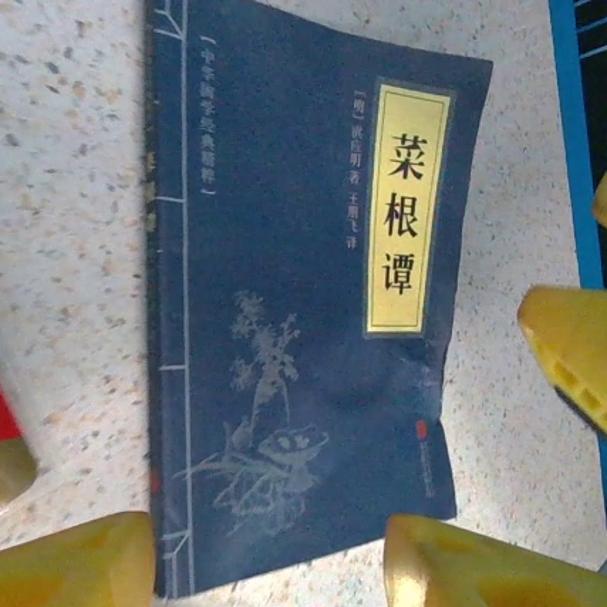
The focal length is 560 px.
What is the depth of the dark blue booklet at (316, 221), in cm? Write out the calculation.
Actual span ~ 18.4 cm
Edges: (313, 558), (319, 26)
Span in the image = sqrt((319 - 313)**2 + (558 - 26)**2) = 532 px
Distance from the camera = focal length * actual span / span in the image = 560 * 18.4 / 532 = 19.4 cm
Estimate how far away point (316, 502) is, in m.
0.19
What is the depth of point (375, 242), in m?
0.21
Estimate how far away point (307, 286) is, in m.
0.19
